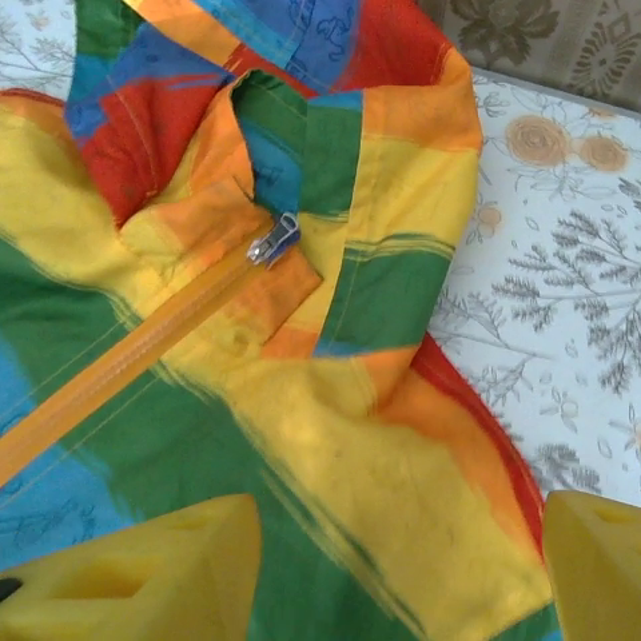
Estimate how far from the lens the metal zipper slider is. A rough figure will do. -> 10 in.
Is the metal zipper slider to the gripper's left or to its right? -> Left.
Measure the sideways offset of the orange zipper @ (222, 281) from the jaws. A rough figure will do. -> 3 in to the left.
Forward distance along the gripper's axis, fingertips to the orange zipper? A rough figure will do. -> 6 in.
